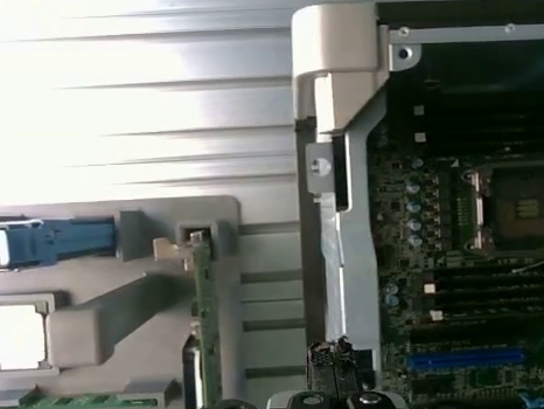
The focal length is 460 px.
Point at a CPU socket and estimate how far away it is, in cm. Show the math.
Location: (525, 200)
Opposite edges: (521, 161), (526, 253)
Apparent size = √((526 − 521)² + (253 − 161)²) = 92 px
Physical size ≈ 7.3 cm
Depth = focal length × physical size / apparent size = 460 × 7.3 / 92 = 36.5 cm
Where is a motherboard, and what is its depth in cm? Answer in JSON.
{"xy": [528, 233], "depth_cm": 36.3}
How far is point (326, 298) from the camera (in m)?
0.355
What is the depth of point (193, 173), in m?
0.375
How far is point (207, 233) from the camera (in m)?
0.337
